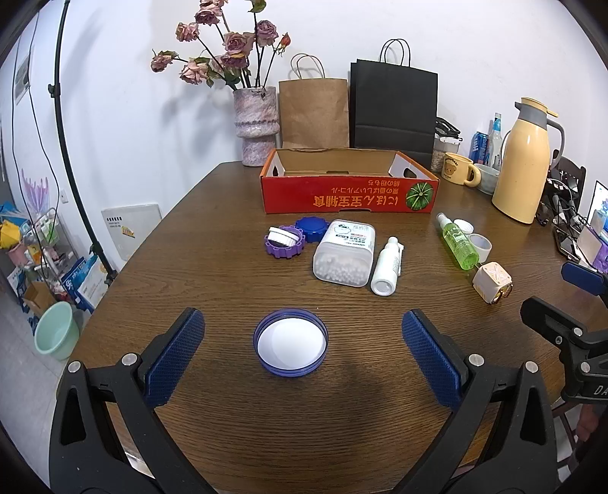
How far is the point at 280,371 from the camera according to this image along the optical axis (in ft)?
0.564

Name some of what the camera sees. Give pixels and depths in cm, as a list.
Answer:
- white spray bottle [387, 266]: 24.7 cm
- blue cap [312, 228]: 33.5 cm
- wooden table [228, 418]: 14.0 cm
- green spray bottle [457, 246]: 28.3 cm
- purple cap [286, 252]: 29.4 cm
- blue-rimmed lid [291, 348]: 19.7 cm

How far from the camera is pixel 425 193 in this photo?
1.259 feet

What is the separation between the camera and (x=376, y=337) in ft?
0.670

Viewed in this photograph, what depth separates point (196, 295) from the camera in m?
0.253

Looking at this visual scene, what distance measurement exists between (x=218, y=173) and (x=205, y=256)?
0.405m

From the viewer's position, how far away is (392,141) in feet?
1.943

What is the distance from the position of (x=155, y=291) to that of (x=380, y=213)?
0.380 m

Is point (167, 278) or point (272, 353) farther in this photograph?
point (167, 278)

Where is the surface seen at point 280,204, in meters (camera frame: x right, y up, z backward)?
(-0.038, 0.063, -0.396)

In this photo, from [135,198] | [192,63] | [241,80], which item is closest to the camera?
[192,63]

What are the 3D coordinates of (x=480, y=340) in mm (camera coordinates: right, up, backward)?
(191, -107, -179)

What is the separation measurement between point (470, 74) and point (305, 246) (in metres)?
0.865

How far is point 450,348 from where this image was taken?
0.068 metres

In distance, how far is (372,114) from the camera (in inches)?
21.92

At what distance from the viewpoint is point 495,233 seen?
349mm

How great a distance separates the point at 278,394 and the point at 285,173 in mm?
517

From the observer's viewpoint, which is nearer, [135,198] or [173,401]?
[173,401]
